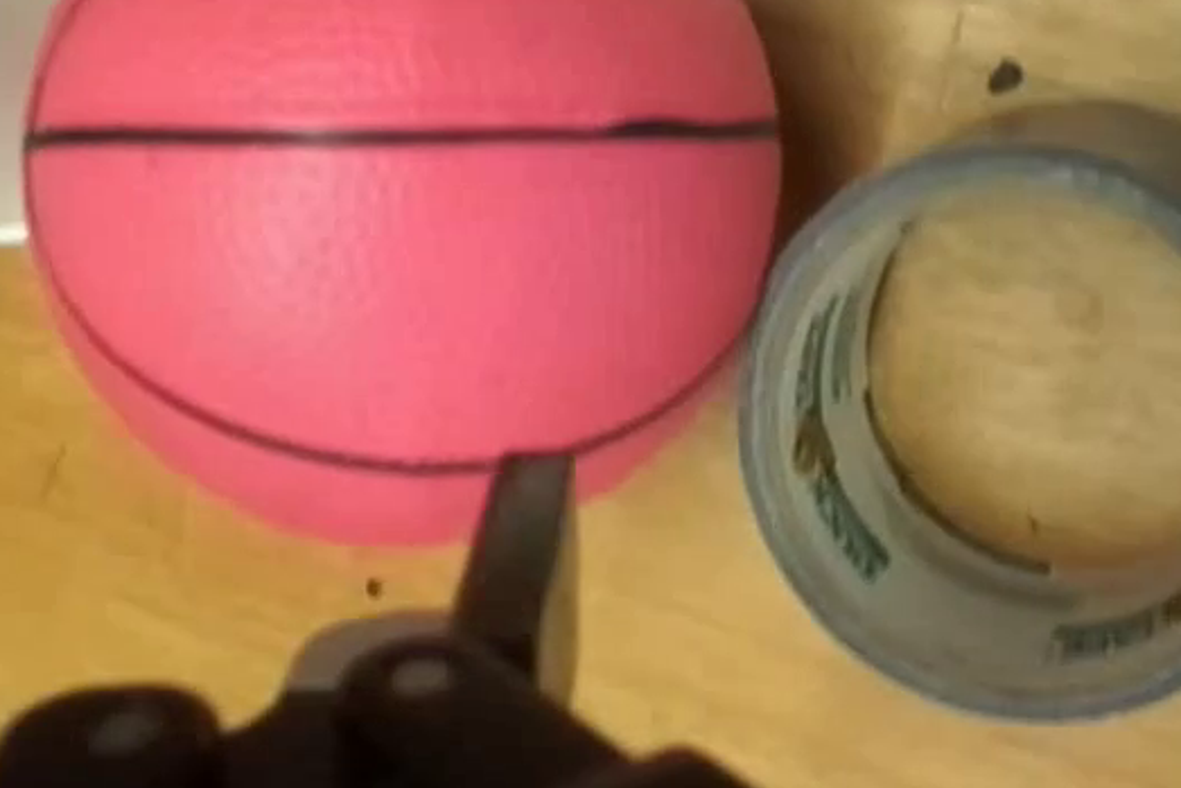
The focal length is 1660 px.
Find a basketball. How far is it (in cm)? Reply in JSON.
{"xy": [405, 170], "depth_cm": 21.9}
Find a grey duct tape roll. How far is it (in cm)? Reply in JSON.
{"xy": [1019, 640], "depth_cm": 27.5}
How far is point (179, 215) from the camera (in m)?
0.223
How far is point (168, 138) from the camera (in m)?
0.222
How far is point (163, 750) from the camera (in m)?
0.105
